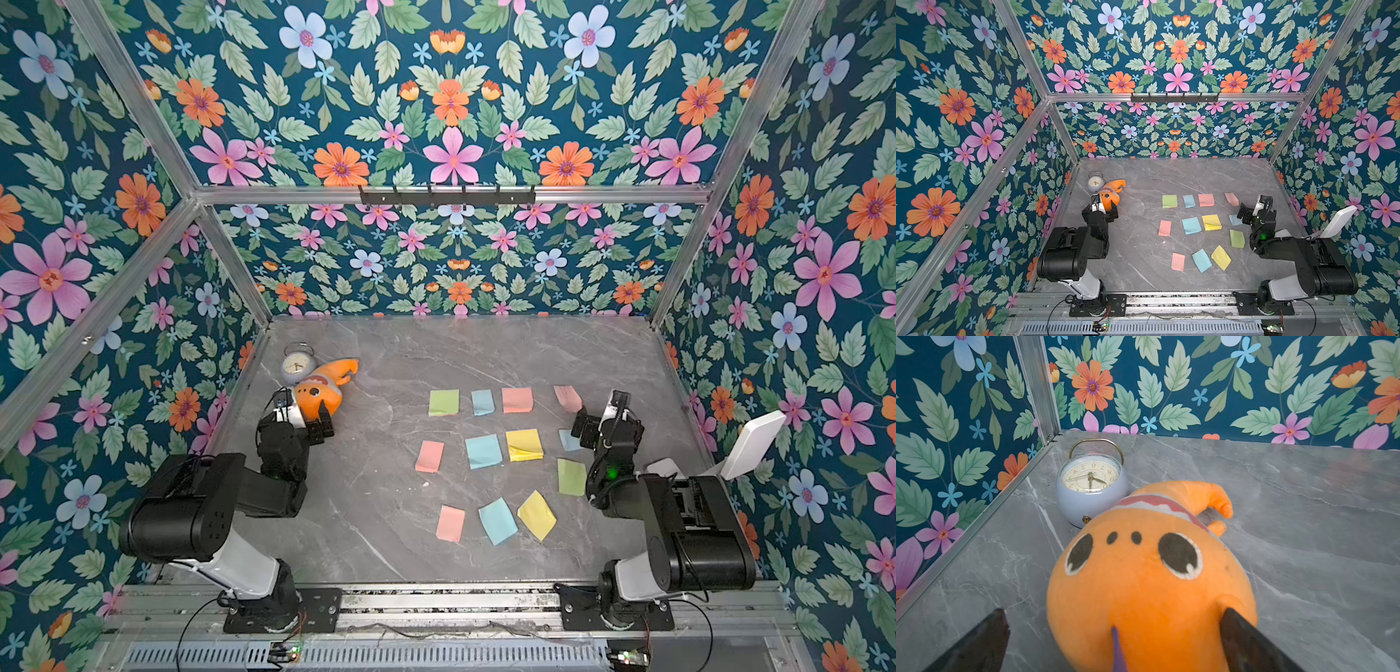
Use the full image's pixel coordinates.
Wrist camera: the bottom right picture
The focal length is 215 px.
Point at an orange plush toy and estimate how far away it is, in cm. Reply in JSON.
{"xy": [1150, 587], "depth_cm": 9.5}
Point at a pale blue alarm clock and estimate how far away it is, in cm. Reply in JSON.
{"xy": [1091, 490], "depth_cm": 24.0}
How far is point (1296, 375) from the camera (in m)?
0.346
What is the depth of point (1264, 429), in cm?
40.0
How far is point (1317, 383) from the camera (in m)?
0.345
